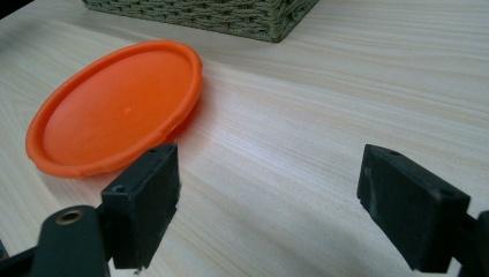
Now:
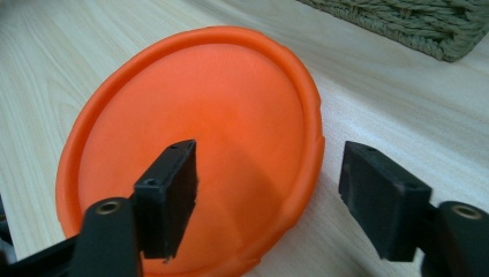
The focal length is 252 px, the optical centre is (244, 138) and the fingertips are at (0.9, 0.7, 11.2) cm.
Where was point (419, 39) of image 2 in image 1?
[259, 34]
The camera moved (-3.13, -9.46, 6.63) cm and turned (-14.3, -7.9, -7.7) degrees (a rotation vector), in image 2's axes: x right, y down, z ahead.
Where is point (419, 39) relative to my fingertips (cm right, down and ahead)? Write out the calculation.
Same point in image 1: (259, 34)
Lens distortion: small
Corrected for the turn = (259, 34) rotated by (14.3, 7.9, 7.7) degrees = (321, -47)
Parallax in x = 321 - 419 = -98 px
Pixels from centre = 321 - 244 = 77 px
Depth = (focal length * move right - pixels from centre * move ahead) / parallax = (252 * (-3.13) - 77 * 6.63) / (-98) = (-788.76 - 510.51) / (-98) = -1299.27 / (-98) = 13.3 cm
Right of the camera ≈ 9.4 cm
Down from the camera ≈ -5.3 cm
Offset = (right, down, depth) - fingertips = (9.4, -5.3, 13.3) - (0.9, 0.7, 11.2) = (8.5, -6.0, 2.1) cm
If I closed now, would that point be between the fingertips? no
